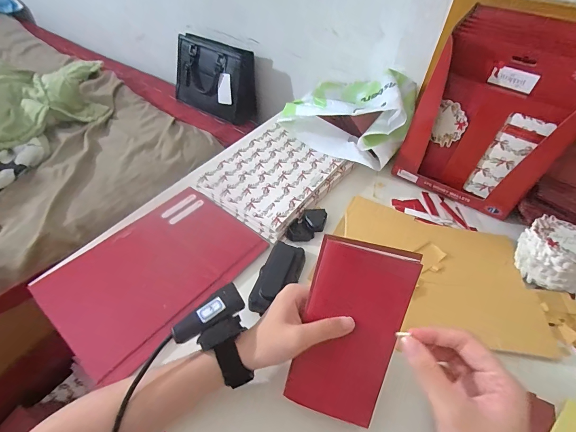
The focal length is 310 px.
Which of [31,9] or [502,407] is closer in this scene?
[502,407]

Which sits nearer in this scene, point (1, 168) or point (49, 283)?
point (49, 283)

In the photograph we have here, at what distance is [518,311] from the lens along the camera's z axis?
39.9cm

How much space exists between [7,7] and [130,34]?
807 mm

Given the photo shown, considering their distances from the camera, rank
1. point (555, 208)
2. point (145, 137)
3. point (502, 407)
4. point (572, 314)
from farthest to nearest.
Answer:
point (145, 137)
point (555, 208)
point (572, 314)
point (502, 407)

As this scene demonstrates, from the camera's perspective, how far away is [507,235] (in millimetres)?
491

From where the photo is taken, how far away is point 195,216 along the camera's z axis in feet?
1.637

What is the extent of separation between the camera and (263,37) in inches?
34.09

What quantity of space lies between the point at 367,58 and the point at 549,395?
0.707 metres

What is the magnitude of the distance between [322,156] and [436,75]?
0.726ft

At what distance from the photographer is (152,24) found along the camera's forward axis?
3.819 feet

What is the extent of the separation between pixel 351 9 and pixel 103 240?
0.717m

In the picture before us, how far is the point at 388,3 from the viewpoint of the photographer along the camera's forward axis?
664mm

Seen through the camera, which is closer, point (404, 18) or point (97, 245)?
point (97, 245)

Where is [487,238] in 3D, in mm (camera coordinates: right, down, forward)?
(315, 36, 484)

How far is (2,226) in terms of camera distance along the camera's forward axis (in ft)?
1.968

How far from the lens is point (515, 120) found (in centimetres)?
43.2

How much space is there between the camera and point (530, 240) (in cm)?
42.5

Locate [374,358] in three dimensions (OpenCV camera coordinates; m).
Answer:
(0.082, 0.135, 0.289)

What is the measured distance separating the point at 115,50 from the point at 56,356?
126.6cm

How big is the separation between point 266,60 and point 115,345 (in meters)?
0.787

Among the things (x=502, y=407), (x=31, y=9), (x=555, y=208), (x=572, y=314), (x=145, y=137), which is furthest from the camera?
(x=31, y=9)

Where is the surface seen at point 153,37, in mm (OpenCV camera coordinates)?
(-528, -699, 1195)
